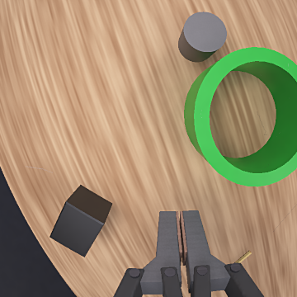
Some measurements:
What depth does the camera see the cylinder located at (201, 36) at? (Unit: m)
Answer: 0.137 meters.
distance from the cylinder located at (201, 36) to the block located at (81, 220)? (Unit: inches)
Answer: 6.2 inches.
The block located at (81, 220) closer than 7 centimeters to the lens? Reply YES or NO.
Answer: NO.
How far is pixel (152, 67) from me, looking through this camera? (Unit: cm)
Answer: 17.7 centimeters.
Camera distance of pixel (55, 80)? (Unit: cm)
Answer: 18.1 centimeters.
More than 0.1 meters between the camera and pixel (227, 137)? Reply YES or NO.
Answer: YES.
